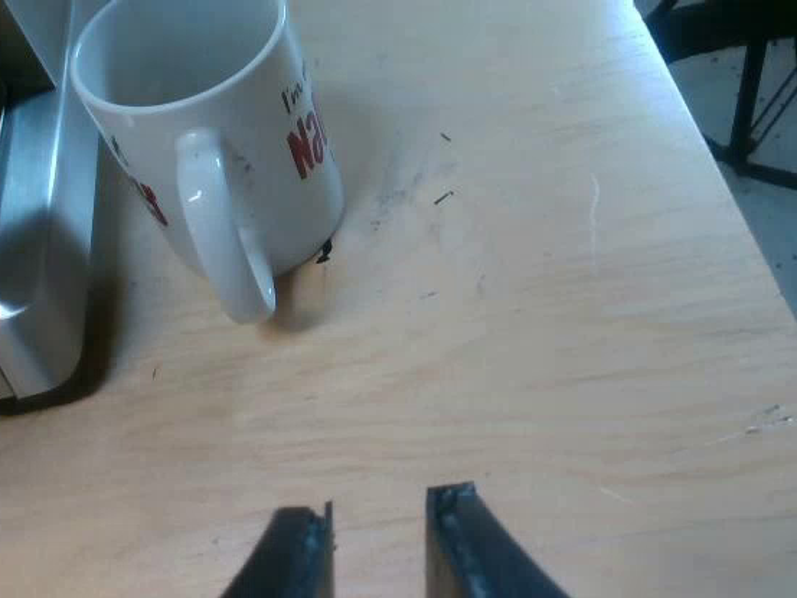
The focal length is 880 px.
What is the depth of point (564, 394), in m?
0.311
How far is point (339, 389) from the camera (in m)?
0.333
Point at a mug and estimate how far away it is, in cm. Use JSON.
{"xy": [196, 130], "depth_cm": 30.1}
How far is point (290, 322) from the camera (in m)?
0.356
